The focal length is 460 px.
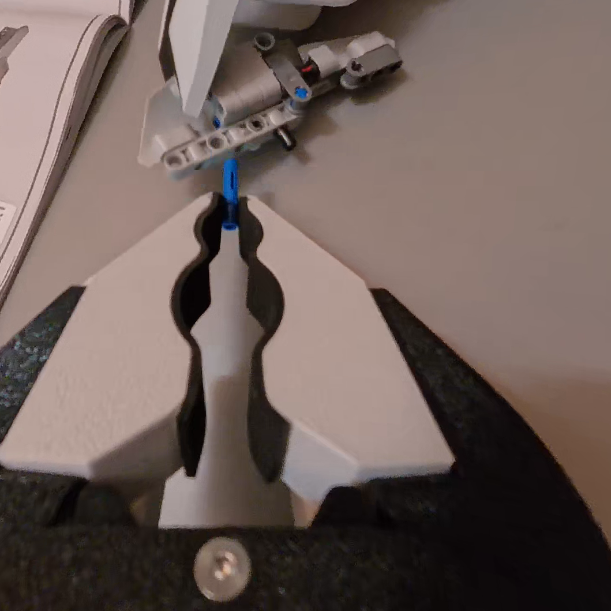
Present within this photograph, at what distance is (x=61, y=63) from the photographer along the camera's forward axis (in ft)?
0.572

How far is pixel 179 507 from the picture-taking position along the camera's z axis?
14.9cm

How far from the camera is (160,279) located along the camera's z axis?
0.095 meters

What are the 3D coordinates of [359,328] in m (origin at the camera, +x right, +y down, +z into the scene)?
(0.009, 0.004, 0.091)

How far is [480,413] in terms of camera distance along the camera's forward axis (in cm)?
8.0

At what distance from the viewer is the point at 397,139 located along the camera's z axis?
17.3 cm

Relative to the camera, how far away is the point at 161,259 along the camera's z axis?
0.330 ft

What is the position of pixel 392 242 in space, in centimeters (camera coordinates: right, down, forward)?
(2.8, -2.3, 16.5)

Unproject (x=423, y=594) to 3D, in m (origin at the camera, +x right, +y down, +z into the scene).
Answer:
(0.011, 0.029, 0.055)

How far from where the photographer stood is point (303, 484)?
0.076 metres

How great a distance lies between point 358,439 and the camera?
7.2 centimetres

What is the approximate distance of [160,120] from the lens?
149 mm
